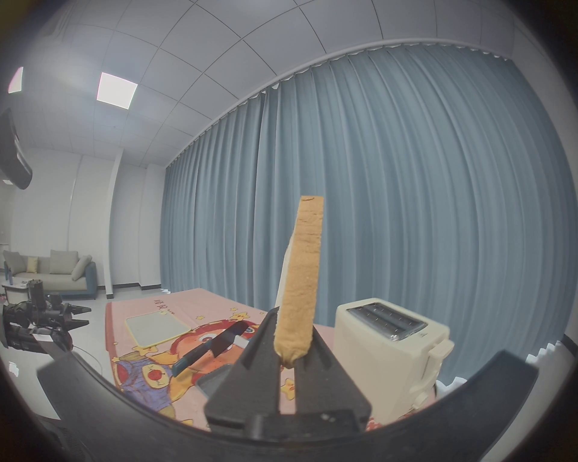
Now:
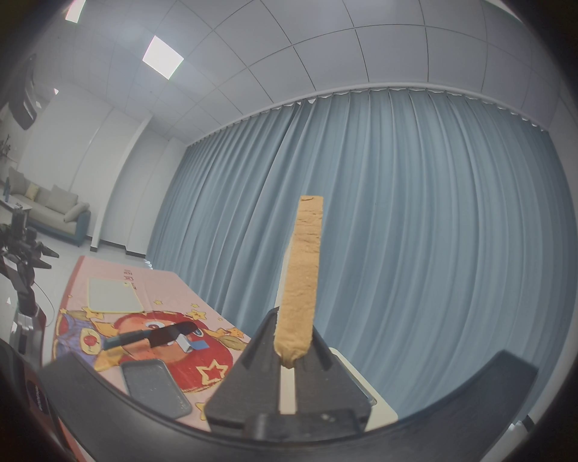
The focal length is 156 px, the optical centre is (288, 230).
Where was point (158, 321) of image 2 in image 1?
[209, 333]
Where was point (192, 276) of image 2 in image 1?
[214, 289]
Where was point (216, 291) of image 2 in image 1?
[242, 294]
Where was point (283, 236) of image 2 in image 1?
[290, 222]
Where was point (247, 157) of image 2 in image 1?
[230, 159]
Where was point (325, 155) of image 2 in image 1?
[306, 136]
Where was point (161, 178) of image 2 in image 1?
[151, 206]
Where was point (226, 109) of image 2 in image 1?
[194, 119]
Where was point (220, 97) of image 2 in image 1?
[184, 109]
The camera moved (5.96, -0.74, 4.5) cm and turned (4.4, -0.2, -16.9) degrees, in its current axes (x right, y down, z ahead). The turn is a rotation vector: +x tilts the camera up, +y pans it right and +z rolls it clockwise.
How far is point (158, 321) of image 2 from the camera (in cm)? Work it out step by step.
Match in image 1: (209, 333)
Lens distortion: too large to triangulate
Depth ≈ 37.6 cm
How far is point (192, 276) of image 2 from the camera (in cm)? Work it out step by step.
Match in image 1: (214, 289)
Lens distortion: too large to triangulate
Depth ≈ 158.4 cm
